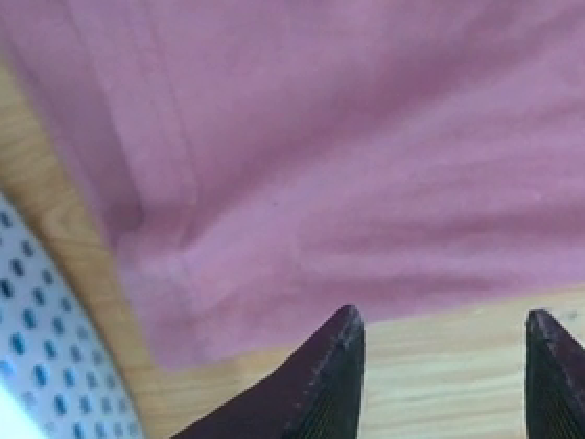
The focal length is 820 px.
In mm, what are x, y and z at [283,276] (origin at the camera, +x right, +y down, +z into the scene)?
(-2, 19, 282)

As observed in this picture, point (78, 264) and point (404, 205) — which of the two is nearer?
point (404, 205)

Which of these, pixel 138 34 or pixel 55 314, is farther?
pixel 55 314

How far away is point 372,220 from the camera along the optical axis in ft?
0.88

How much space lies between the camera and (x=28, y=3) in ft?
0.80

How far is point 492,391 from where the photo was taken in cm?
30.0

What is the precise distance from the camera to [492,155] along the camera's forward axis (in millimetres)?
250

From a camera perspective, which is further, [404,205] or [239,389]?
[239,389]

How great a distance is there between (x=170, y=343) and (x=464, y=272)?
0.10m

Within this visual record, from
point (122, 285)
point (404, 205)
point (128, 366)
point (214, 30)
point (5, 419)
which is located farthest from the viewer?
point (128, 366)

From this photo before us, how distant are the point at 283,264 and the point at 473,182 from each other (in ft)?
0.23

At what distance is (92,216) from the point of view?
0.28m

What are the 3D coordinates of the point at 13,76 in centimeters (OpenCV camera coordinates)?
(-8.0, -4.2, 25.6)

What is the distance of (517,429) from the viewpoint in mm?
309

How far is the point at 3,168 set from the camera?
27.3cm

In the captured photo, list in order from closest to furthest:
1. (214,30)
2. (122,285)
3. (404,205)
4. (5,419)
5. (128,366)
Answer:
(5,419)
(214,30)
(404,205)
(122,285)
(128,366)

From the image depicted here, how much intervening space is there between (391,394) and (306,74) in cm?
12.9

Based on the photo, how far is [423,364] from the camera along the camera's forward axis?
0.972ft

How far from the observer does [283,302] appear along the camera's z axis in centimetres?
28.6

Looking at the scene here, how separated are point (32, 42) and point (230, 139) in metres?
0.06

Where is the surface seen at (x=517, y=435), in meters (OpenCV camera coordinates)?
(0.088, 0.085, 0.310)

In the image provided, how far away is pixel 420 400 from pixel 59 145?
154 millimetres

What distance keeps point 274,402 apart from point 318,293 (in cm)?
18.5
